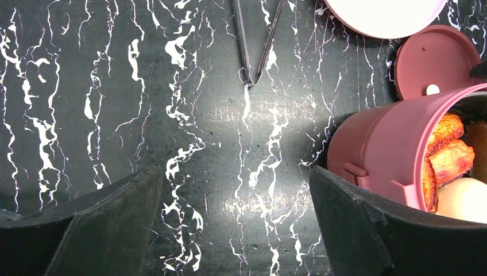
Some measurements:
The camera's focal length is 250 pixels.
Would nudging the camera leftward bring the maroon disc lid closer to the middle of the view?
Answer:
no
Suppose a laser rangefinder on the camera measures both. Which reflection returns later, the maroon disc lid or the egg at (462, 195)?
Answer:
the maroon disc lid
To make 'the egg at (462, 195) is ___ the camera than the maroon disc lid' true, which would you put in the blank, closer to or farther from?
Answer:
closer to
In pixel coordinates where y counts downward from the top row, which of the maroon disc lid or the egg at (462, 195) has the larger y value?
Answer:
the egg
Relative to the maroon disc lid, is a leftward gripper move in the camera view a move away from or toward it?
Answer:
away from
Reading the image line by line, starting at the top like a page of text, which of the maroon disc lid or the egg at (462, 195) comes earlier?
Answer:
the maroon disc lid
